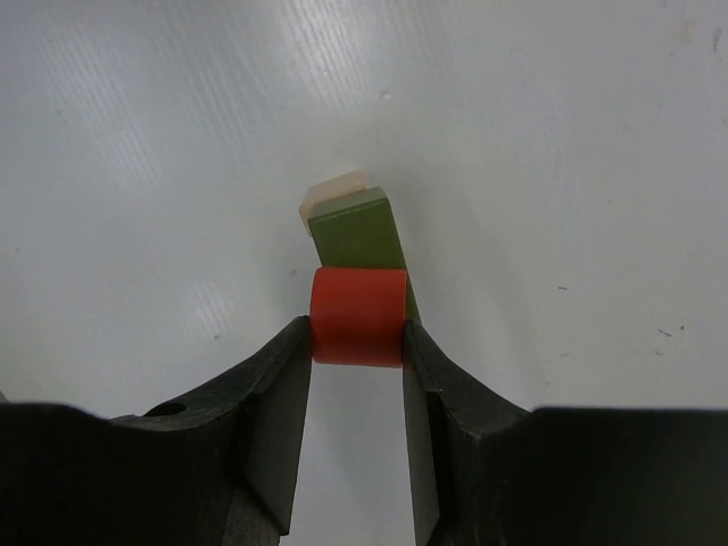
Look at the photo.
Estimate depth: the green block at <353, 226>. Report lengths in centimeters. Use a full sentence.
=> From where the picture was taken, the green block at <353, 226> is about 16.0 centimeters away.
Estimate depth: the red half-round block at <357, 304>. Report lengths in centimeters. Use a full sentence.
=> From where the picture was taken, the red half-round block at <357, 304> is about 15.6 centimeters away.
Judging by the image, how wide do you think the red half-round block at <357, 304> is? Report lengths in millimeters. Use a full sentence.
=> The red half-round block at <357, 304> has a width of 33 millimeters.
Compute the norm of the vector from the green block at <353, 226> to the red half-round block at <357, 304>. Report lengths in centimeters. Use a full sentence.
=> In the real scene, the green block at <353, 226> and the red half-round block at <357, 304> are separated by 2.8 centimeters, point to point.
